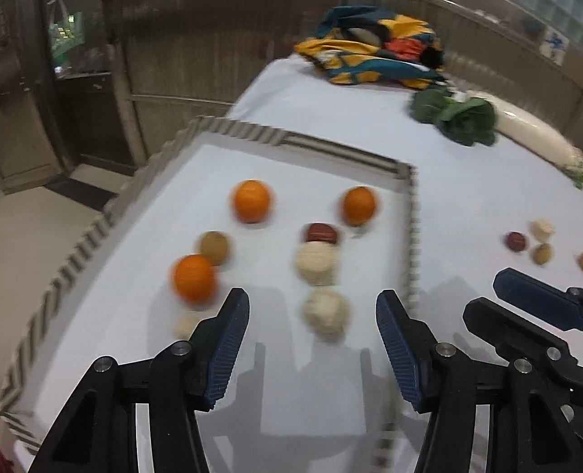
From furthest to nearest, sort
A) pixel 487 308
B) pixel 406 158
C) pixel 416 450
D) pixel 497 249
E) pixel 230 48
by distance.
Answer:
pixel 230 48 > pixel 406 158 > pixel 497 249 > pixel 416 450 > pixel 487 308

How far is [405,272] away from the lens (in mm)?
186

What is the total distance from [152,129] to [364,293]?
42.79 inches

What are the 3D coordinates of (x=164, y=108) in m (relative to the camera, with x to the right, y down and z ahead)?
(-0.471, -0.461, 0.862)

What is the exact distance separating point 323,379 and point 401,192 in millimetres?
185

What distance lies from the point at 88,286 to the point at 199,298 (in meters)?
0.097

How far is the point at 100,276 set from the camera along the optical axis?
18.0 cm

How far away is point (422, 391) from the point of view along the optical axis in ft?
0.203

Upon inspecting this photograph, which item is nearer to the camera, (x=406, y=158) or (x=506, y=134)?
(x=406, y=158)

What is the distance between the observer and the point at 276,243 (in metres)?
0.215

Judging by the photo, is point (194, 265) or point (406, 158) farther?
point (406, 158)

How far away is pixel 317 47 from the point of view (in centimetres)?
40.1

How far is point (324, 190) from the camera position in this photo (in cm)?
25.4

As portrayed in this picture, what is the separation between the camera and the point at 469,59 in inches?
18.44

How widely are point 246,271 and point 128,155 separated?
145.0 cm

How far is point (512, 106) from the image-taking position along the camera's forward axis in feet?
1.177

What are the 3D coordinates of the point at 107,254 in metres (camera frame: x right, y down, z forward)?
(-0.147, 0.015, 0.188)

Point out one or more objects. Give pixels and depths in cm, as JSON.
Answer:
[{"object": "colourful folded cloth", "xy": [371, 50], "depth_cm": 40.3}, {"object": "red date", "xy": [321, 233], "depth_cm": 20.4}, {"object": "brown round fruit", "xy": [214, 248], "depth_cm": 18.4}, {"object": "long white radish", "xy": [536, 138], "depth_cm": 35.4}]
